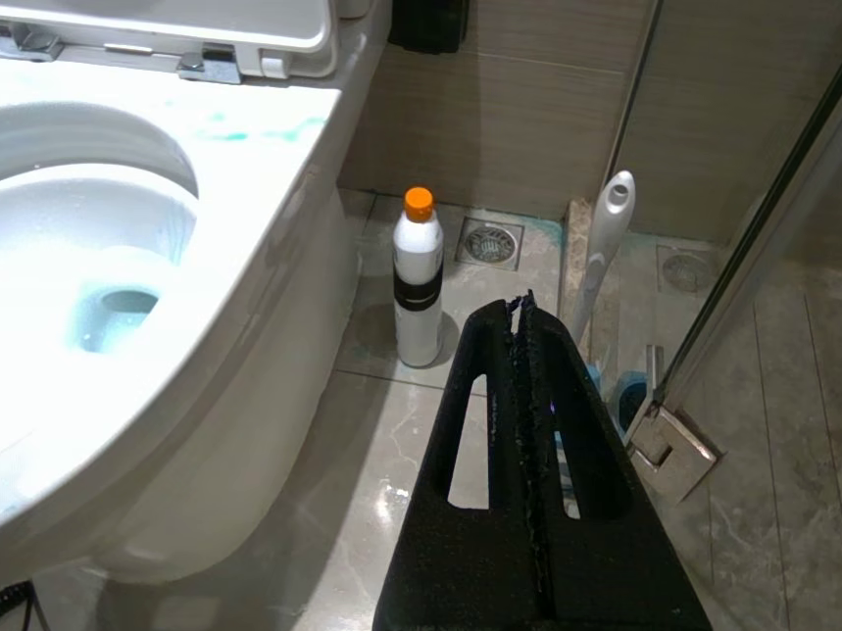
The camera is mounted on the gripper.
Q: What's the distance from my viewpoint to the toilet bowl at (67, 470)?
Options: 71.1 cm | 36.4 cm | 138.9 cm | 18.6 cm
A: 36.4 cm
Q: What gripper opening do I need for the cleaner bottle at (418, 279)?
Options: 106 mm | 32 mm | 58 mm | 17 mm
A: 58 mm
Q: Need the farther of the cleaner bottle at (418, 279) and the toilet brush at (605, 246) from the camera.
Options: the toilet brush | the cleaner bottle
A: the cleaner bottle
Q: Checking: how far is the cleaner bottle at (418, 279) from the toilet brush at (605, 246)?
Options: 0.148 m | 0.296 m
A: 0.296 m
